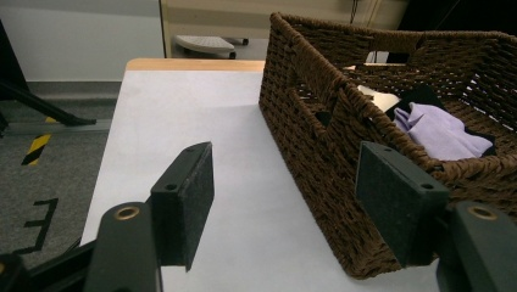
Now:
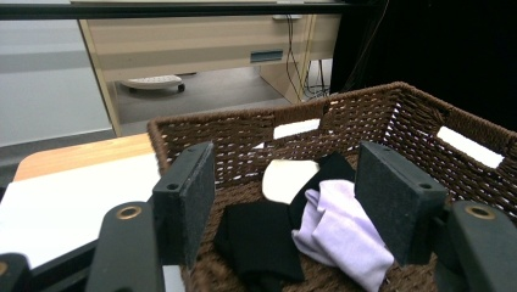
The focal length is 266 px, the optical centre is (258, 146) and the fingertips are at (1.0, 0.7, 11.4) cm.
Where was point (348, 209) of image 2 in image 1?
[444, 119]
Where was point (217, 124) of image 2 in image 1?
[324, 33]
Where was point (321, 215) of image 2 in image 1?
[413, 124]
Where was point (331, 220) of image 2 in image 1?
[428, 122]
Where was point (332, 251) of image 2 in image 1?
[426, 147]
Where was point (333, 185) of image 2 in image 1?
[423, 107]
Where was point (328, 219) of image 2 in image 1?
[426, 121]
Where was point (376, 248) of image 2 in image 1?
[468, 155]
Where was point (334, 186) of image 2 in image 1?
[425, 108]
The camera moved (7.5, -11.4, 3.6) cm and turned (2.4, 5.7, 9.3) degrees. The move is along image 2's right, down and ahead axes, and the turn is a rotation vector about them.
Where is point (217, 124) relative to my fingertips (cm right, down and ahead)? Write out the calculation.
Same point in image 1: (324, 33)
Lens distortion: small
Corrected for the turn = (324, 33) rotated by (-2.4, -5.7, -9.3) degrees = (278, 41)
Shift in y = 41 - 124 = -83 px
Pixels from centre = 41 - 146 = -105 px
Depth = (focal length * move down - pixels from centre * move ahead) / shift = (266 * (-11.4) - (-105) * 3.6) / (-83) = (-3032.4 - (-378)) / (-83) = -2654.4 / (-83) = 32.0 cm
Right of the camera = (x - centre x) * depth / focal length = (217 - 258) * 32.0 / 266 = -4.9 cm
Down from the camera = (y - centre y) * depth / focal length = (124 - 146) * 32.0 / 266 = -2.6 cm
Offset = (right, down, depth) - fingertips = (-4.9, -2.6, 32.0) - (1.0, 0.7, 11.4) = (-5.9, -3.3, 20.6) cm
Would closing now pinch that exact spot? no
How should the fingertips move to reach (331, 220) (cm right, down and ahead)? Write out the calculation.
Same point in image 1: (428, 122)
Lens distortion: small
Corrected for the turn = (428, 122) rotated by (-2.4, -5.7, -9.3) degrees = (388, 111)
Shift in y = 111 - 220 = -109 px
Pixels from centre = 111 - 146 = -35 px
Depth = (focal length * move down - pixels from centre * move ahead) / shift = (266 * (-11.4) - (-35) * 3.6) / (-109) = (-3032.4 - (-126)) / (-109) = -2906.4 / (-109) = 26.7 cm
Right of the camera = (x - centre x) * depth / focal length = (331 - 258) * 26.7 / 266 = 7.3 cm
Down from the camera = (y - centre y) * depth / focal length = (220 - 146) * 26.7 / 266 = 7.4 cm
Offset = (right, down, depth) - fingertips = (7.3, 7.4, 26.7) - (1.0, 0.7, 11.4) = (6.3, 6.7, 15.3) cm
Would closing now pinch that exact spot? no
